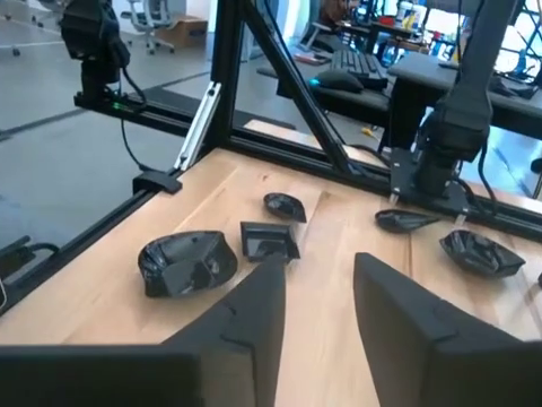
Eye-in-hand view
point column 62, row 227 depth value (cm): 38.5
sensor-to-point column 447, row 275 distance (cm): 43.5
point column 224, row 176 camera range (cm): 55.0
